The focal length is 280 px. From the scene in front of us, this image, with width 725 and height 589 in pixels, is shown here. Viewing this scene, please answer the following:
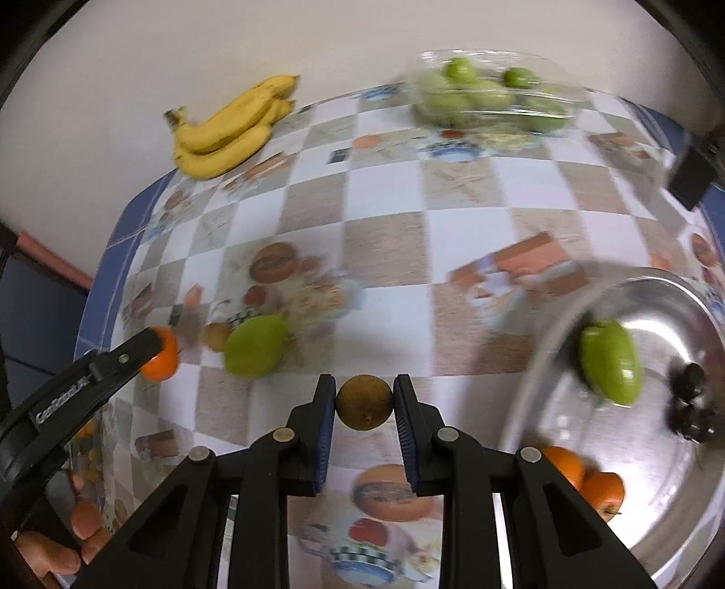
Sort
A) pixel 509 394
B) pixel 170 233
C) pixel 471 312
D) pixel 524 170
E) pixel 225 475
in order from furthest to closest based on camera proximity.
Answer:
pixel 170 233, pixel 524 170, pixel 471 312, pixel 509 394, pixel 225 475

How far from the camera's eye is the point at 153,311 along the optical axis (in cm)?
27.4

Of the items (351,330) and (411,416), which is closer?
(411,416)

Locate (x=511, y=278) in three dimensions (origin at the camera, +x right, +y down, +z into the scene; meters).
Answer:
(0.101, -0.022, 0.166)

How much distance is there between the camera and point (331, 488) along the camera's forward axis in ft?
0.511

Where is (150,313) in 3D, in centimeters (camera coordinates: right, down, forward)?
(-26.4, 0.2, 27.6)

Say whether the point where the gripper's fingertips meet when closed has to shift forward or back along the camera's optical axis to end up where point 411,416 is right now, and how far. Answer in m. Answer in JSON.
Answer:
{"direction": "back", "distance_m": 0.039}

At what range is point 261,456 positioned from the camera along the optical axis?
67mm

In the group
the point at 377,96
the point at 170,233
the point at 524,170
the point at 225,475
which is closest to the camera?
the point at 225,475

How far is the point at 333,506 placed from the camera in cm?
15.1

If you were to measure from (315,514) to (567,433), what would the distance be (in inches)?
6.76

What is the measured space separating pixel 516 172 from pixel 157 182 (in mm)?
650

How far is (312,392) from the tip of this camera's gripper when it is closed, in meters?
0.067

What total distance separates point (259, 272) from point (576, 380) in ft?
0.845

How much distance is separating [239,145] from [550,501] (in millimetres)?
426

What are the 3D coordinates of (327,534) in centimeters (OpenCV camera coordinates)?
(-2.3, 15.0, 14.3)

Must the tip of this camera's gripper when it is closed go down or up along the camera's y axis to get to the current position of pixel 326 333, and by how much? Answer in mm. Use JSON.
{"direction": "up", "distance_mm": 21}

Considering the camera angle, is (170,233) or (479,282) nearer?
(479,282)

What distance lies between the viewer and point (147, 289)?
29.5 cm

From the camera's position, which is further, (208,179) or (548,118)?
(208,179)

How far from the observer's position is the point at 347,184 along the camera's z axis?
0.771 ft

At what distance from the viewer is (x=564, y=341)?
5.07 inches

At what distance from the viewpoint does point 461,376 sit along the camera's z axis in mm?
158

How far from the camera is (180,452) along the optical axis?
0.651ft

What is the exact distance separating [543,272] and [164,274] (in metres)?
0.399

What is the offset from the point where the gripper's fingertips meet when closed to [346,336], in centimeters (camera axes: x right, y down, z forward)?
(-1.1, -2.0, 6.0)

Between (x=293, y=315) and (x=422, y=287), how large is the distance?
0.319 feet
